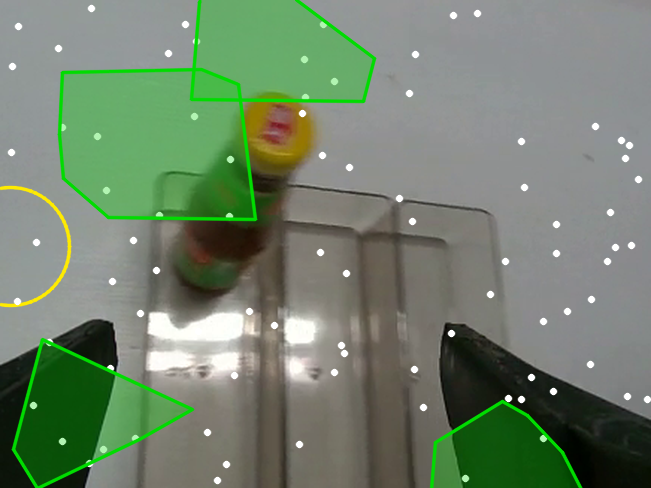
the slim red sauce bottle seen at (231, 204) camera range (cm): 27.2
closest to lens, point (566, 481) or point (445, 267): point (566, 481)
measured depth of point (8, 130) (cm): 38.6
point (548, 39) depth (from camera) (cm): 59.5
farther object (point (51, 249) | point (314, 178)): point (314, 178)
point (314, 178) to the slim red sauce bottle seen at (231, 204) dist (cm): 19.1
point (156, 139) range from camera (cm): 42.1
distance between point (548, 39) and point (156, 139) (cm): 40.4
